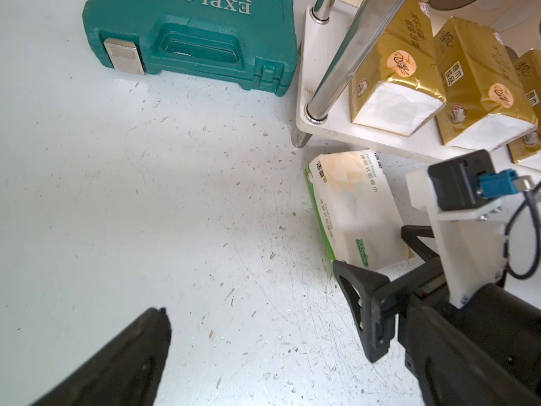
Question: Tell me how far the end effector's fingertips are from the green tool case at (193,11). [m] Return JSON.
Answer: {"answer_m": 0.344}

